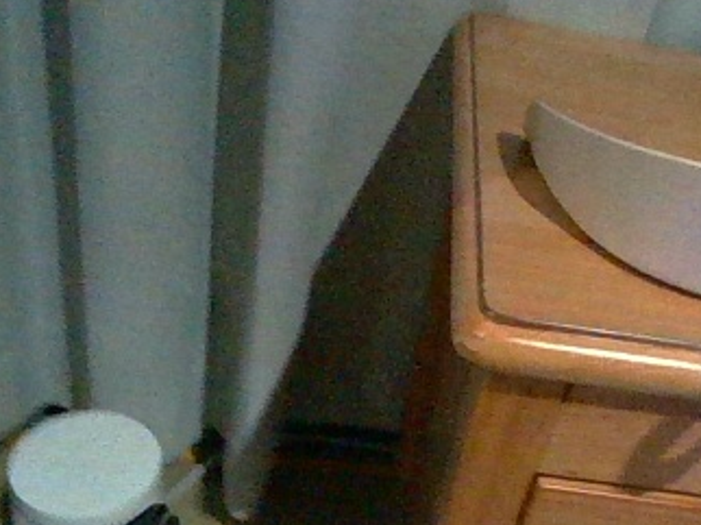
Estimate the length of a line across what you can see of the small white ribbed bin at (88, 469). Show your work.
True size ~ 12.3 cm
Edge pixels: (14, 524), (143, 427)
Apparent size = sqrt((143 - 14)**2 + (524 - 427)**2) = 161 px
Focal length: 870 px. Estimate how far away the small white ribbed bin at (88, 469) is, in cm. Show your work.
Depth = focal length * true size / apparent size = 870 * 12.3 / 161 = 66.5 cm
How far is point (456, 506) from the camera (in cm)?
43.5
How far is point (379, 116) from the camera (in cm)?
69.4
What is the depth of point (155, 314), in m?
0.726
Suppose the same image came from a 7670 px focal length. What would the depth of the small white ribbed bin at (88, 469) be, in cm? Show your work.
Depth = focal length * true size / apparent size = 7670 * 12.3 / 161 = 586.0 cm
